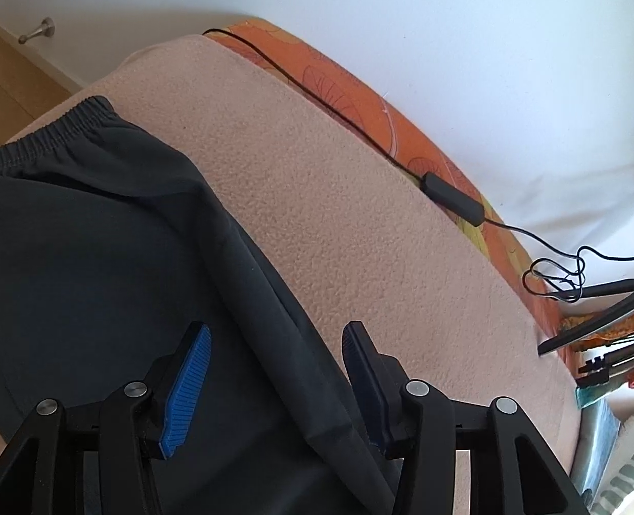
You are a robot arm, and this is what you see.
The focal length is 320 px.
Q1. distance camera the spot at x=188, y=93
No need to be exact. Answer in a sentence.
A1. From the lens, the spot at x=188, y=93 is about 169mm away.

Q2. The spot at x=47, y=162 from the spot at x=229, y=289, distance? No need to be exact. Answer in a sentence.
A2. Measured in 3D, the distance from the spot at x=47, y=162 to the spot at x=229, y=289 is 112mm.

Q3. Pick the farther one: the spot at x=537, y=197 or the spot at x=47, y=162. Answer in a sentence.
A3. Of the spot at x=537, y=197 and the spot at x=47, y=162, the one farther from the camera is the spot at x=537, y=197.

